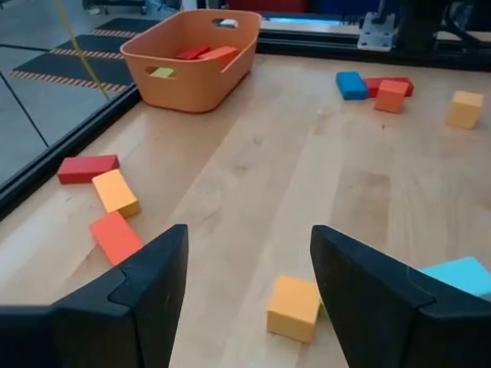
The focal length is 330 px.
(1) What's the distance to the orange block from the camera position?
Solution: 0.208 m
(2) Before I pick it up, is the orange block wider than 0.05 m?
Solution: No
